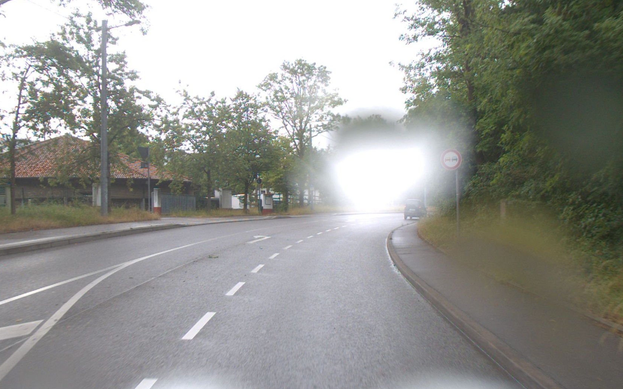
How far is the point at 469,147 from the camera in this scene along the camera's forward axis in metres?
20.1

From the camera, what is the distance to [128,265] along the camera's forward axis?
42.1 feet

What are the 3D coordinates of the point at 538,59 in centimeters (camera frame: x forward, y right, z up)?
(902, 340, 192)

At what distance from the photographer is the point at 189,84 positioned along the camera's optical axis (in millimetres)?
41396

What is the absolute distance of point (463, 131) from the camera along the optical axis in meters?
19.6

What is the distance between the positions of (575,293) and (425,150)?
15.5 m

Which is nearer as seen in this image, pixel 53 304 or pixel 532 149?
pixel 53 304

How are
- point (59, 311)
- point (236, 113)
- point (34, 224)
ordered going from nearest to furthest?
point (59, 311), point (34, 224), point (236, 113)

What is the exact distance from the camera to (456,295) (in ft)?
30.0

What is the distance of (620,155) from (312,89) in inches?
2320

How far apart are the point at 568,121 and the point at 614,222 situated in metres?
1.82

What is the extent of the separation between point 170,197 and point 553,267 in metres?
34.8

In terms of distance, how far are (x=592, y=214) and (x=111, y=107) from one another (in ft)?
74.8

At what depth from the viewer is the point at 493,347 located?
619cm

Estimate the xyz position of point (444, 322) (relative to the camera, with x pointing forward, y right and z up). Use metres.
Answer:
(7.71, 1.70, -1.56)

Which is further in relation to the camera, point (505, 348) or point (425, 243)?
point (425, 243)

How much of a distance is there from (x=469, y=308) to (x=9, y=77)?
758 inches

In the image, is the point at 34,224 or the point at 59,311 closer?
the point at 59,311

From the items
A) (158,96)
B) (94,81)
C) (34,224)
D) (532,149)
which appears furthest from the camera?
(158,96)

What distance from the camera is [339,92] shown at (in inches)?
2745

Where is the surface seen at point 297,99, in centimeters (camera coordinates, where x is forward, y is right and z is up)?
(6342, -151, 959)

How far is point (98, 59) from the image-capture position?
28.3 m

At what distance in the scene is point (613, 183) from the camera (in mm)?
8980
